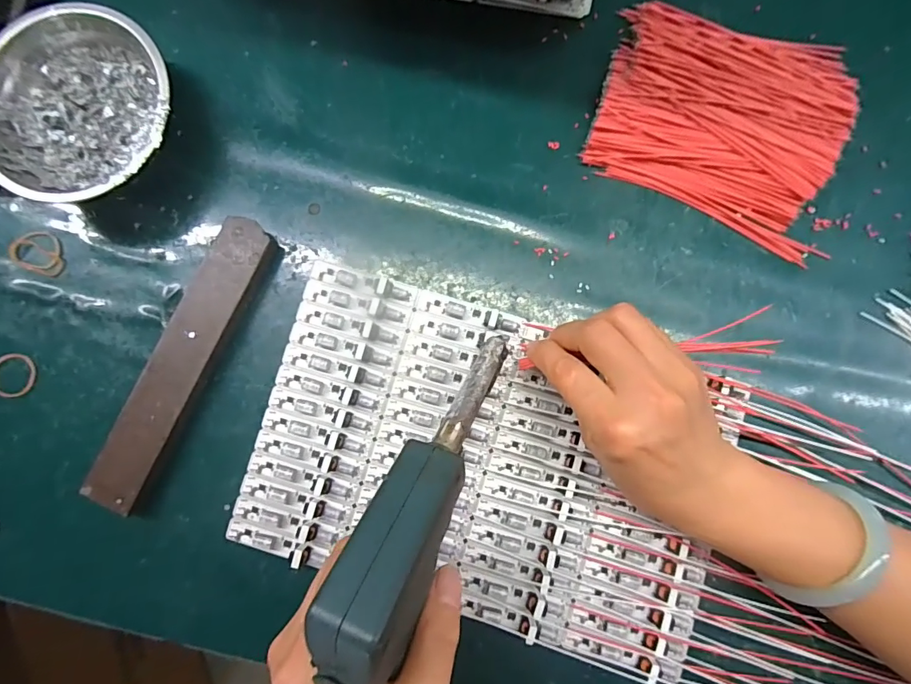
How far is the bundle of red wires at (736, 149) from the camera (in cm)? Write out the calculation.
Opposite edges: (600, 97), (840, 158)
Real size ≈ 16.3 cm
Size in pixels = sqrt((840 - 600)^2 + (158 - 97)^2) = 248 px
Focal length ≈ 450 px
Depth = focal length * real size / size in pixels = 450 * 16.3 / 248 = 29.6 cm
